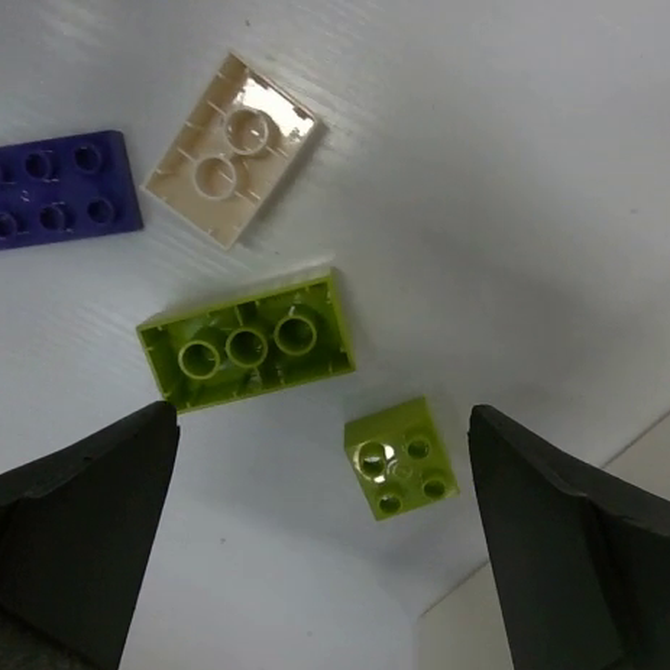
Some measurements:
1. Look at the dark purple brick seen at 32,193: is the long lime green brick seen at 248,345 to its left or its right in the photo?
Right
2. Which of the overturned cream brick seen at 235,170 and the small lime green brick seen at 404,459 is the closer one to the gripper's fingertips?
The small lime green brick
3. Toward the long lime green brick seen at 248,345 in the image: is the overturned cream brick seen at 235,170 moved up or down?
Down
